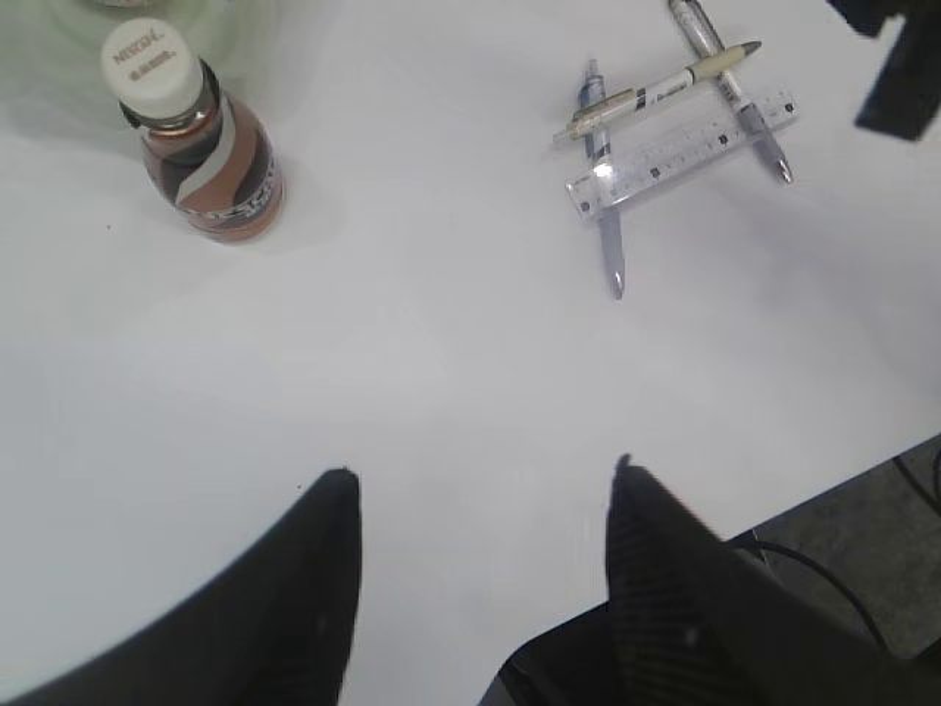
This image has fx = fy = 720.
tcp to the beige pen @ (x=628, y=102) along the approach axis, how far
1: 16 cm 2: 35 cm 3: 77 cm 4: 168 cm
2

Is the gripper's aim off the beige pen @ (x=628, y=102) by no more than 4 cm?
1: Yes 2: No
2

Work out how much the end effector should move sideways and vertically to point at the grey pen @ (x=700, y=22).
1: right by 14 cm, then up by 9 cm 2: left by 14 cm, then down by 9 cm 3: left by 14 cm, then up by 9 cm 4: right by 14 cm, then down by 9 cm
1

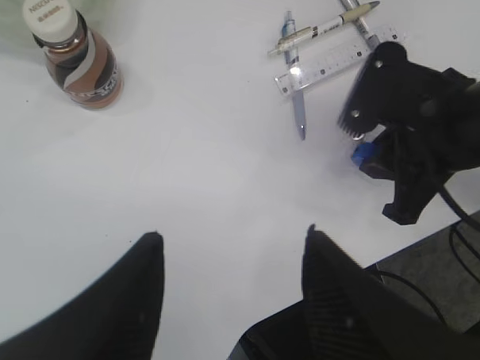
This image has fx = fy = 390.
tcp to the beige pen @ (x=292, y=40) along the approach axis, how far
1: 57 cm 2: 35 cm 3: 152 cm 4: 93 cm
2

Work out how much the end effector should move sideways and vertically to point at the beige pen.
1: right by 7 cm, then down by 4 cm 2: right by 7 cm, then up by 4 cm 3: left by 7 cm, then up by 4 cm 4: left by 7 cm, then down by 4 cm
2

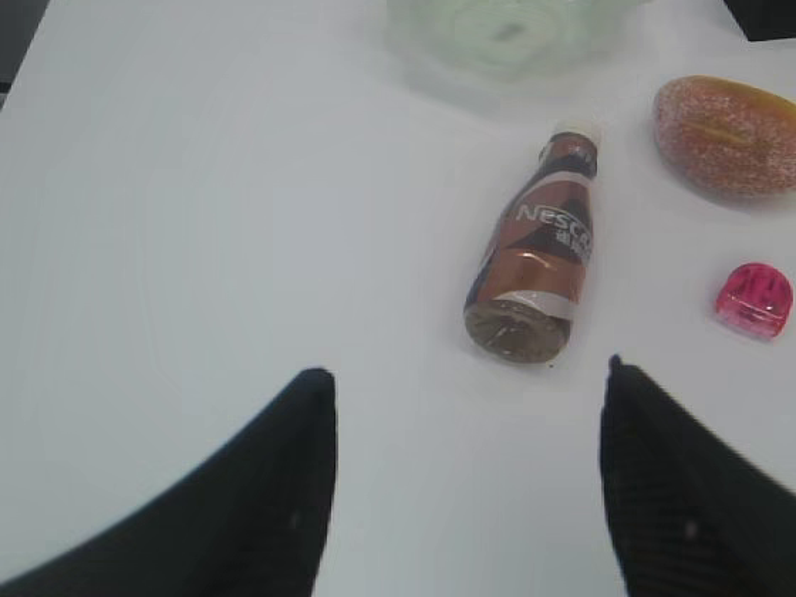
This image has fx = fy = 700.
tcp to the red pencil sharpener along the approach axis, how far
1: 26 cm 2: 7 cm 3: 14 cm 4: 4 cm
1

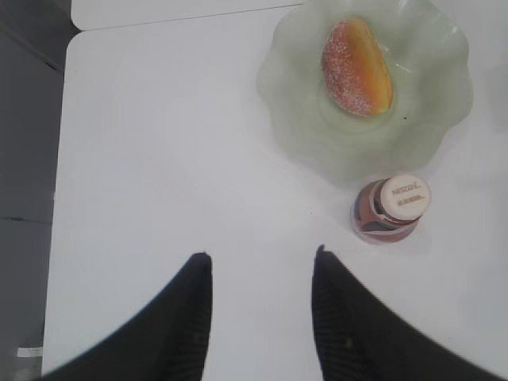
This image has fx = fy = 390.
tcp to the bread along the approach axis, how far
1: 7 cm 2: 12 cm 3: 31 cm 4: 19 cm
3

